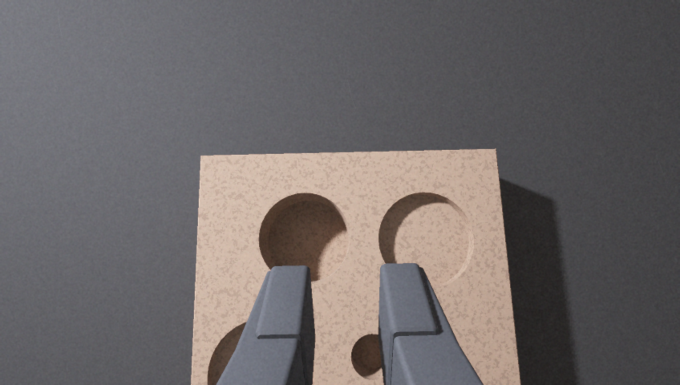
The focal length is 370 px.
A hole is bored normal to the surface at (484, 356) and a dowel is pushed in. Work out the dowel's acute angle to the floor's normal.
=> 0°
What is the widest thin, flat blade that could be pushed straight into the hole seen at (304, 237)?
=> 40 mm
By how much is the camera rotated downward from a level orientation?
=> 80°
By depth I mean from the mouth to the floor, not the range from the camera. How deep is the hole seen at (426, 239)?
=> 6 mm
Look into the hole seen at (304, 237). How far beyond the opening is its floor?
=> 23 mm
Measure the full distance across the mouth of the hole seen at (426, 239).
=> 42 mm
